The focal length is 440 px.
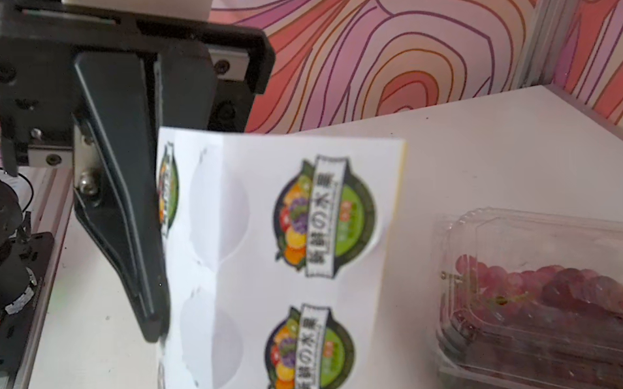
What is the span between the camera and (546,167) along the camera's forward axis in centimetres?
61.9

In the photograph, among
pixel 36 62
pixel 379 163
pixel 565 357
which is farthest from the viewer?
pixel 565 357

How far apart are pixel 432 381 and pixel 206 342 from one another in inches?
13.49

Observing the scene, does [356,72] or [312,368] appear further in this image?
[356,72]

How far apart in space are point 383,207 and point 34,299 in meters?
0.481

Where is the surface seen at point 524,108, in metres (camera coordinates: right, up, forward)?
(0.283, 0.106, 0.728)

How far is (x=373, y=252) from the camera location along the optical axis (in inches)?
3.28

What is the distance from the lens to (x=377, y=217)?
84 millimetres

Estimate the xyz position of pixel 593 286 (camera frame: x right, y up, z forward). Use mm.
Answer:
(204, -68, 390)

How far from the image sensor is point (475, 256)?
1.392 feet

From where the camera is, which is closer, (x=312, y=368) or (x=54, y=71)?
(x=312, y=368)

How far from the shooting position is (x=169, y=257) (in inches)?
4.27

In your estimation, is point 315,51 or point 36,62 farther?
point 315,51

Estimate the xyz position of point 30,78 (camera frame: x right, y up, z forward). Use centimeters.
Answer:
(-9.1, 3.6, 13.0)

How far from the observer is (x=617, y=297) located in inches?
15.32

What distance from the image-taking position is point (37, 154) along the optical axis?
163 mm

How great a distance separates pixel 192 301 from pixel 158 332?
0.079ft

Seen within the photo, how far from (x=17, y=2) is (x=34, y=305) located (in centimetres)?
39.6

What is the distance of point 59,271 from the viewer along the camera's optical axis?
46.8cm

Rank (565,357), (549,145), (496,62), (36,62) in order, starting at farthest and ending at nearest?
(496,62)
(549,145)
(565,357)
(36,62)

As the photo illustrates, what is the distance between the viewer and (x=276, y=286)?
84 millimetres

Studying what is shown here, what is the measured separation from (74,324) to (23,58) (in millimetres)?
369

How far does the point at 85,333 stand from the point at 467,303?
35.5cm
